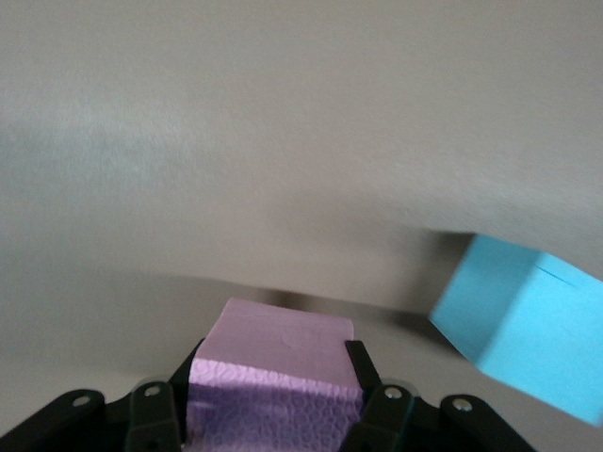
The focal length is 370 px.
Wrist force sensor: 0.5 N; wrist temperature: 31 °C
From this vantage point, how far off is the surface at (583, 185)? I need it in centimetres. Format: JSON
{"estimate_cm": 20.9}
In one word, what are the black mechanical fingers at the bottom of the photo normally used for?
Gripping
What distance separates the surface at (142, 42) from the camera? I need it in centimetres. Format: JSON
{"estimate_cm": 19.8}
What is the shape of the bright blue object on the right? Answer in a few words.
A cube-like block
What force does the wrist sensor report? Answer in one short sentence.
The wrist force sensor reports 0.5 N.
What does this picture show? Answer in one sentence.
A light purple block sits between two black gripper fingers, with a bright blue block to the right on a plain grey surface.
